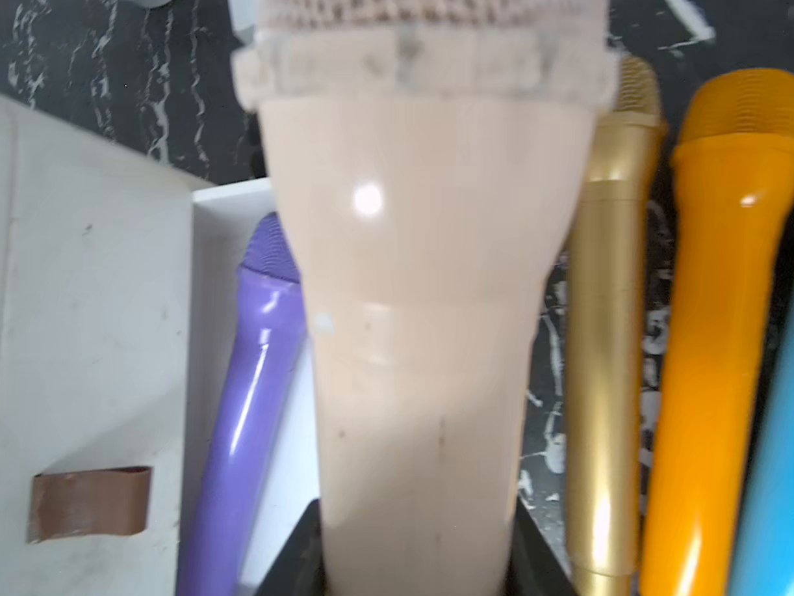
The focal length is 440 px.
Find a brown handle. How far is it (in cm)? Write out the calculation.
Pixel: (82, 501)
Endpoints: (87, 471), (92, 533)
Size in pixels = sqrt((92 - 87)^2 + (533 - 471)^2) = 62 px
True size: about 2.1 cm
Depth = focal length * true size / size in pixels = 440 * 2.1 / 62 = 14.9 cm
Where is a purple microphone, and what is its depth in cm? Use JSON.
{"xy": [268, 301], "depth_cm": 23.0}
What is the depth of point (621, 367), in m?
0.19
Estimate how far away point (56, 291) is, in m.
0.16
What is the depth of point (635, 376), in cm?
19.4
